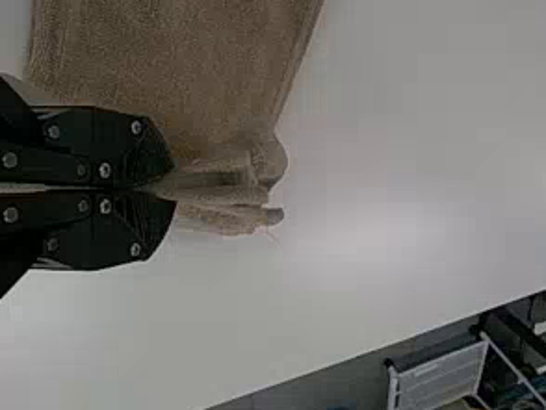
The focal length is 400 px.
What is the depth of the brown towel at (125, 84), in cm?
26.4
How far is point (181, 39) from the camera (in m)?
0.273
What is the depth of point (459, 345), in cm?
205.9
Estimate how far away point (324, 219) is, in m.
0.393
